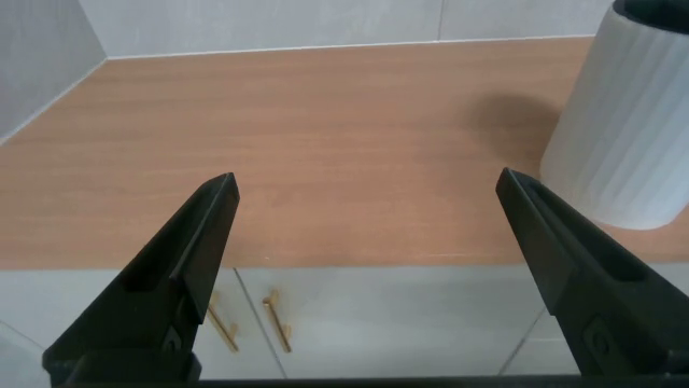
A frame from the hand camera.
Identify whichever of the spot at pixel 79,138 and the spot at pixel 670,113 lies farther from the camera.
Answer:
the spot at pixel 79,138
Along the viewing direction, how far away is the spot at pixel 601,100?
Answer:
0.314 meters
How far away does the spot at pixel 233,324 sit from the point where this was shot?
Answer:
0.488 meters
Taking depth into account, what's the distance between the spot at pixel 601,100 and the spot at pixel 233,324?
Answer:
0.503 meters
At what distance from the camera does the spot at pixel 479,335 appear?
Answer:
0.519 meters
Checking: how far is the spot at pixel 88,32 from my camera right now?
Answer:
0.769 meters
